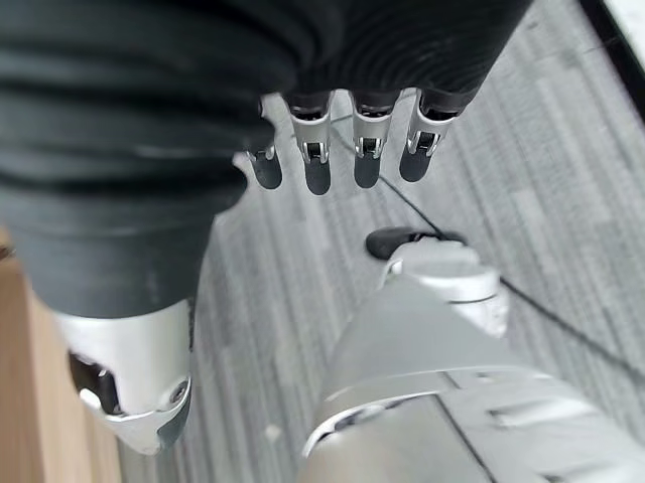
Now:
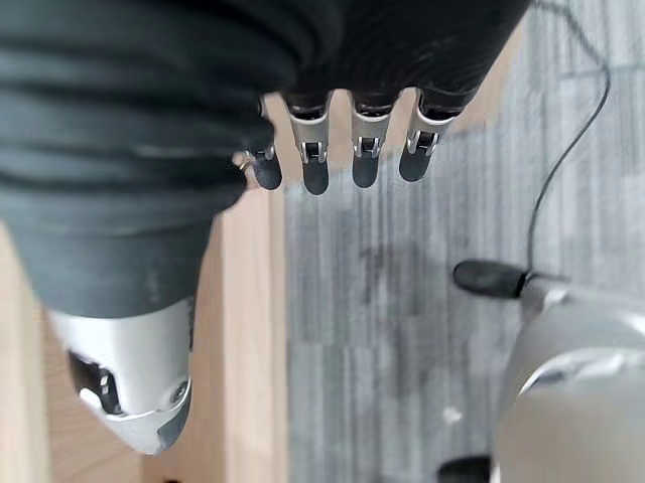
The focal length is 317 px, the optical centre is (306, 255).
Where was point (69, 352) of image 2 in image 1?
on the gripper
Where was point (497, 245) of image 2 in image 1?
[280, 266]
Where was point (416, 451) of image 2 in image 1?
[250, 481]
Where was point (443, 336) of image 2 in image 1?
[254, 357]
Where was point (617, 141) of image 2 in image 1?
[342, 172]
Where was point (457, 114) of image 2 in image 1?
on the gripper
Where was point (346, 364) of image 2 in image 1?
hidden
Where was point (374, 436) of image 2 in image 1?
[210, 480]
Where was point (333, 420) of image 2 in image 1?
[170, 476]
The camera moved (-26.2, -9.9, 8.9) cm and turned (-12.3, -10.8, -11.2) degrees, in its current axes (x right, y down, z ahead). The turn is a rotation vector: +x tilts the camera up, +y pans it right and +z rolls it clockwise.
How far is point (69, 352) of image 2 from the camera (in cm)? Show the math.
Same point in image 1: it moves with the camera, so can't triangulate
Depth by eye ≈ 6.0 cm
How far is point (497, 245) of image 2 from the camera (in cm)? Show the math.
Same point in image 1: (280, 266)
Lens distortion: small
With the camera's turn undone = (280, 266) rotated by (12.3, 10.8, 11.2) degrees = (345, 198)
Shift in x = 345 - 497 = -152 px
Pixels from centre = 345 - 306 = 39 px
Depth = (focal length · move right - pixels from centre · move ahead) / shift = (317 · (-26.2) - 39 · 8.9) / (-152) = (-8305.4 - 347.1) / (-152) = -8652.5 / (-152) = 56.9 cm
